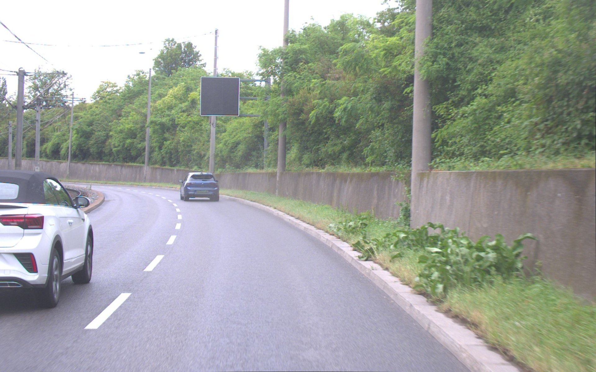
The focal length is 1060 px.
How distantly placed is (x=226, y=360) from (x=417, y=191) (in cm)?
1302

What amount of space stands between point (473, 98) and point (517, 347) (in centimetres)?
1313

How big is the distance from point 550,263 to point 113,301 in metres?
4.98

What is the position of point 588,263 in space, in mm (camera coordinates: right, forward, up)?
(2876, 10461, -801)

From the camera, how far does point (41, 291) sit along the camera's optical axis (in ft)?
35.0

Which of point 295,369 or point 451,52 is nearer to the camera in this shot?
point 295,369

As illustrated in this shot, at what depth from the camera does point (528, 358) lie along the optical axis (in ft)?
25.3

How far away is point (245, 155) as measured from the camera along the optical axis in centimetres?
7089

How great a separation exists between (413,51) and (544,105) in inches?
361

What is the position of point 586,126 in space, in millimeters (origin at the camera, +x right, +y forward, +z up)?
(3926, 14360, 755)

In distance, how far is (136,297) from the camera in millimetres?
12779

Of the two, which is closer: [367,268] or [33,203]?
[33,203]

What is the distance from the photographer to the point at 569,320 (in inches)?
370

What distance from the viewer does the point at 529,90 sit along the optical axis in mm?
15935

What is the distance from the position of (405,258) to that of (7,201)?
6.68 m

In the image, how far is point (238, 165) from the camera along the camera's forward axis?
71766mm

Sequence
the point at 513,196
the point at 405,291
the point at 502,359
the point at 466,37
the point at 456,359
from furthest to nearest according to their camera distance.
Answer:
1. the point at 466,37
2. the point at 513,196
3. the point at 405,291
4. the point at 456,359
5. the point at 502,359

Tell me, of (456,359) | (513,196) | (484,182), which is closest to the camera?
(456,359)

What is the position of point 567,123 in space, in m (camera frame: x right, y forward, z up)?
(3.88, 15.18, 0.84)

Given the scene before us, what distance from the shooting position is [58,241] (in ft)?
37.8

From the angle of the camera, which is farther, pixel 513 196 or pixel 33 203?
pixel 513 196

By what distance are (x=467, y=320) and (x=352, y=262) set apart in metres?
7.79

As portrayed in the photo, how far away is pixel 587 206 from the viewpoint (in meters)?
10.7
